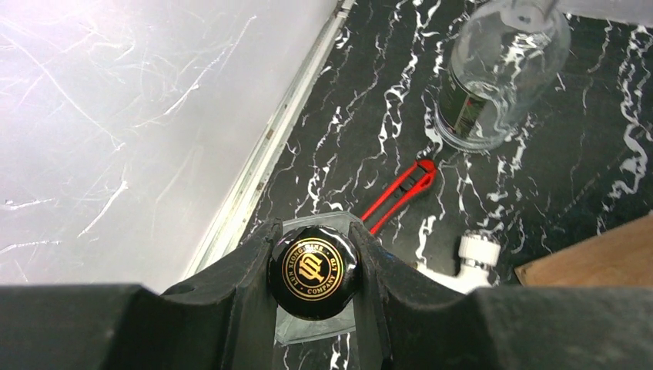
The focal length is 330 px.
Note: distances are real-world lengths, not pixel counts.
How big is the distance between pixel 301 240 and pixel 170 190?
11.44 inches

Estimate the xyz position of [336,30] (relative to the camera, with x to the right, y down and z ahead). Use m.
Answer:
(0.023, -0.236, 0.495)

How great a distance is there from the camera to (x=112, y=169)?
11.20 inches

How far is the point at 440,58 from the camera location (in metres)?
0.452

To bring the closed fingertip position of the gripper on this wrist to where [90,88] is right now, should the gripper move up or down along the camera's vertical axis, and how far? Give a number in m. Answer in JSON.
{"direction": "up", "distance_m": 0.091}

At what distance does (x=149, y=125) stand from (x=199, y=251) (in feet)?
0.600

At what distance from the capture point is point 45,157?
0.231 meters

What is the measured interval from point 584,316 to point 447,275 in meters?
0.360

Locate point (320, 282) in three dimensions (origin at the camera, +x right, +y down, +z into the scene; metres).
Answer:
(0.000, 0.031, 0.111)

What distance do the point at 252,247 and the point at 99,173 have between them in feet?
0.767

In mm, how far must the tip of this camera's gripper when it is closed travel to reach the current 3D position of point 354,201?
260

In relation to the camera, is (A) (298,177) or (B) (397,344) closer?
(B) (397,344)

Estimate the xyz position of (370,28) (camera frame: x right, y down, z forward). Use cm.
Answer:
(7.4, -23.5, 48.6)

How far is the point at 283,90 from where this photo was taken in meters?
0.503

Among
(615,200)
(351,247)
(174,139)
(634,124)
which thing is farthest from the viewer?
(634,124)

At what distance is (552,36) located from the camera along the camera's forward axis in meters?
0.258

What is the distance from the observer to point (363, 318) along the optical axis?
10.5 centimetres

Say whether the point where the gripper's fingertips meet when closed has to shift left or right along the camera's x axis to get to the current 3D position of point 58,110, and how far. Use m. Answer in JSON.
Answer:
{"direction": "left", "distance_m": 0.179}

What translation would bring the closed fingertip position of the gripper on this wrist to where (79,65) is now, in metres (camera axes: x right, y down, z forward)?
(-0.166, -0.104, 0.080)

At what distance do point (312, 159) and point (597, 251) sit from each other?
32.7 centimetres

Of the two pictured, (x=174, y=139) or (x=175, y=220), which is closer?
(x=174, y=139)

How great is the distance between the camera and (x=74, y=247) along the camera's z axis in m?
0.276

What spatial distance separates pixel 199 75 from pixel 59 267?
0.214m

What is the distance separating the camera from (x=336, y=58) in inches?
18.83

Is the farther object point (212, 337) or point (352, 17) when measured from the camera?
point (352, 17)

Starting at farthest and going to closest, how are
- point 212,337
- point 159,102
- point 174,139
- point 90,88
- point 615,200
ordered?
point 615,200 → point 174,139 → point 159,102 → point 90,88 → point 212,337

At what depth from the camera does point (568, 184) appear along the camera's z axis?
374 mm
